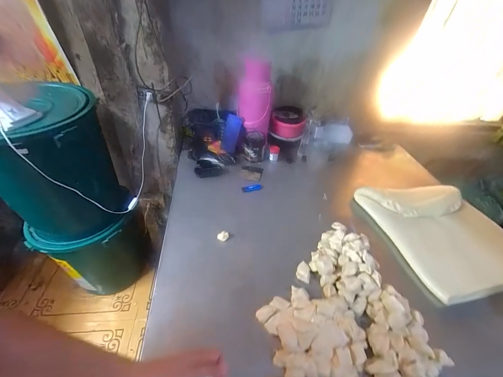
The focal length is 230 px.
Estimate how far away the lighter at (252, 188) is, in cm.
91.3
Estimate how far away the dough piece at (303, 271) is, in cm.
65.0
